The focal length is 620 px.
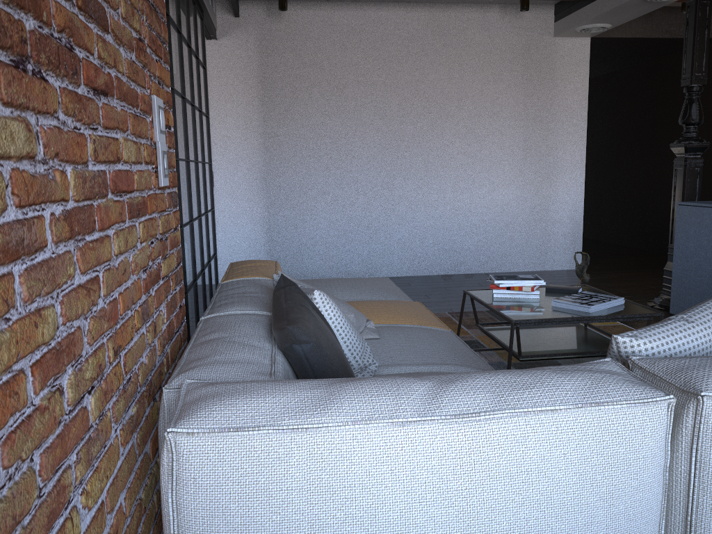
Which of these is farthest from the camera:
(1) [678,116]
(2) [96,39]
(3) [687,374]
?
(1) [678,116]

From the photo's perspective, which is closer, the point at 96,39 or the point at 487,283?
the point at 96,39

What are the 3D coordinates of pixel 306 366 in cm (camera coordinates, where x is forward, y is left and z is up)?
(171, 14, -27)

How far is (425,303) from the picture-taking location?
5.16 metres

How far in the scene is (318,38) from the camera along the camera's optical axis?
6011mm

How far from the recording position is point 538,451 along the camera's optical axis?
1.21 m

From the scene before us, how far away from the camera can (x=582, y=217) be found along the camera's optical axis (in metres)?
6.64

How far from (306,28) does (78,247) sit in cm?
542

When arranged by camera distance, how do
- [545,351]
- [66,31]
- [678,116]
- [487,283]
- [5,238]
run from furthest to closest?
[678,116] → [487,283] → [545,351] → [66,31] → [5,238]

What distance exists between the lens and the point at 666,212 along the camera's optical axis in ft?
25.0

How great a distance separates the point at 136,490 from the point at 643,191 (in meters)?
8.09

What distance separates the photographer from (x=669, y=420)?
126 centimetres

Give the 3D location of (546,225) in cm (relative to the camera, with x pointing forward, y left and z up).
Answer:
(661, -204, 49)

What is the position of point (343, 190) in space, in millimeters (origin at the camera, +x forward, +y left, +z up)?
(6273, 131, 822)

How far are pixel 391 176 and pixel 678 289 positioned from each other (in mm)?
2913

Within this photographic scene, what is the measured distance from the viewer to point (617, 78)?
861cm

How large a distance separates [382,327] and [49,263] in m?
1.93

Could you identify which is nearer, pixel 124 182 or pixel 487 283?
pixel 124 182

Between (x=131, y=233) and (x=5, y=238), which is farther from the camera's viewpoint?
(x=131, y=233)

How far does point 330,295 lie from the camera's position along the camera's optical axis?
2557 mm

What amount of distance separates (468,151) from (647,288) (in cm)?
218

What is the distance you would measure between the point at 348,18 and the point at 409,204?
1.91m

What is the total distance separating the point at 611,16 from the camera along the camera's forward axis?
5.46 m
